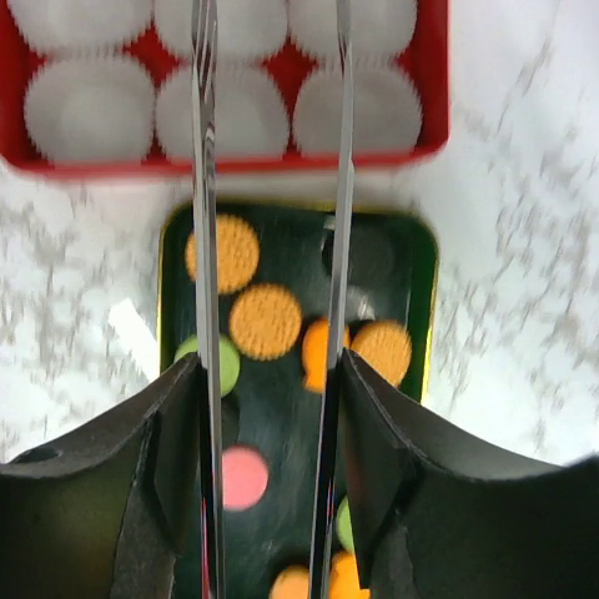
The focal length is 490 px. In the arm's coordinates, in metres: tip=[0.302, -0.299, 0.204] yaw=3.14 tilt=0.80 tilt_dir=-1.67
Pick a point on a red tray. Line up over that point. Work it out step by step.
Red tray: at (10, 63)
Going straight down, the gripper lands at: (246, 308)
Error right in the picture ≈ -0.130 m
Error up in the picture ≈ 0.142 m
Picture right, in the arm's axes = (cos(yaw), sin(yaw)) = (cos(3.14), sin(3.14)) = (-1.000, 0.002)
Picture up, in the arm's axes = (-sin(yaw), cos(yaw)) = (-0.002, -1.000)
Move = error right · picture right + error up · picture up = -0.130 · (-1.000, 0.002) + 0.142 · (-0.002, -1.000) = (0.130, -0.142) m
Target = tip + move = (0.302, -0.299) + (0.130, -0.142) = (0.432, -0.441) m
Length of the move = √(0.130² + (-0.142)²) = 0.193 m
Lined up to begin with (within 0.02 m)? 0.193 ≥ 0.02, so no
